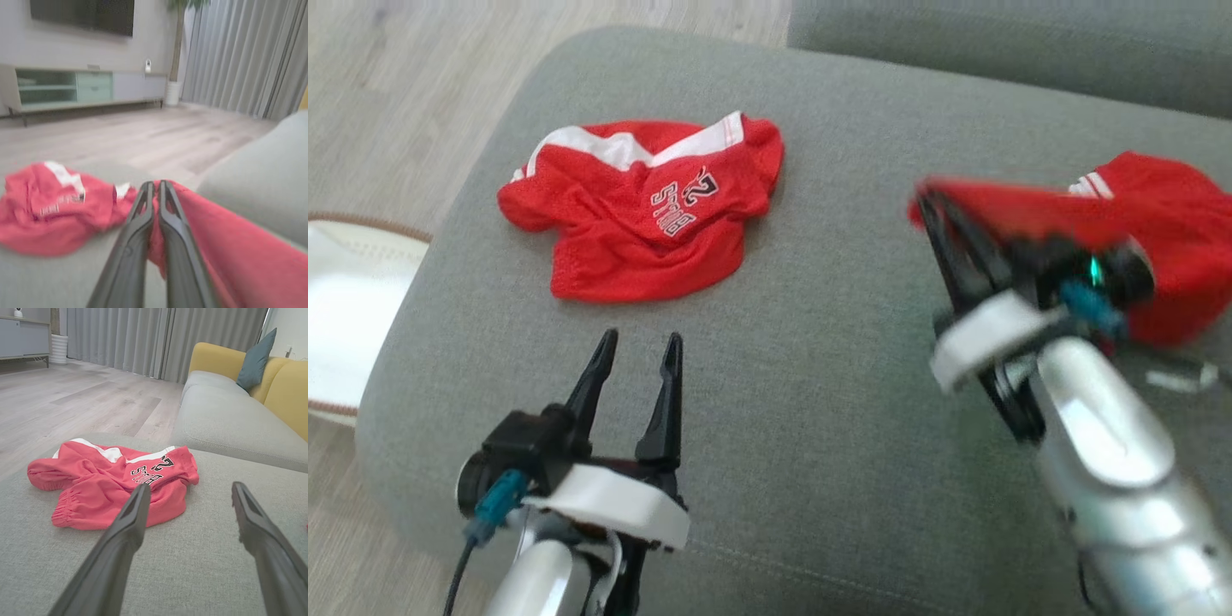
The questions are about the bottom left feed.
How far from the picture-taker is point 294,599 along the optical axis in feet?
0.15

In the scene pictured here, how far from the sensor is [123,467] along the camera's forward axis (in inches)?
13.24

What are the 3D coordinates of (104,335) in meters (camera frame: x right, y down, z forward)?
(-0.774, -2.014, 3.537)

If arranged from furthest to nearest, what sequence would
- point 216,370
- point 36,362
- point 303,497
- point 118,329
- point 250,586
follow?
point 118,329
point 36,362
point 216,370
point 303,497
point 250,586

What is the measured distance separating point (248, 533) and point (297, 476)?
1.513ft

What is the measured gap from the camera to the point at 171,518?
10.73 inches

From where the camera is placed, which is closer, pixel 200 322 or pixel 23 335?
pixel 23 335

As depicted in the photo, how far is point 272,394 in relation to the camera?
1.39 metres

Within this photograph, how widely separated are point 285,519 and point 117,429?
4.340 feet

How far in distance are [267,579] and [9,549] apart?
0.849ft

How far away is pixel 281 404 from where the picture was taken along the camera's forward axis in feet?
3.98

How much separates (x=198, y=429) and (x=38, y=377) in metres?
2.26

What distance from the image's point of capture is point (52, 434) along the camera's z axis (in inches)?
51.50

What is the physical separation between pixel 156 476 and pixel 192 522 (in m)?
0.08

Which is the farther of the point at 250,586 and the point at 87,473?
the point at 87,473

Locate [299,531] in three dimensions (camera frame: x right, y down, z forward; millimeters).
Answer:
(213, 102, 270)

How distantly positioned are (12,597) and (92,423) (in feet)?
4.56

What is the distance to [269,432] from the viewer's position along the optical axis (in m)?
0.74

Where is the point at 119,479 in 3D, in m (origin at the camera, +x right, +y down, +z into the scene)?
(-0.048, 0.026, 0.311)

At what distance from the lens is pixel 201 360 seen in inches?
105.46

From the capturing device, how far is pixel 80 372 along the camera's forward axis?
294.6 cm

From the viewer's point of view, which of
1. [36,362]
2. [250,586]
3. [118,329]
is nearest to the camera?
[250,586]
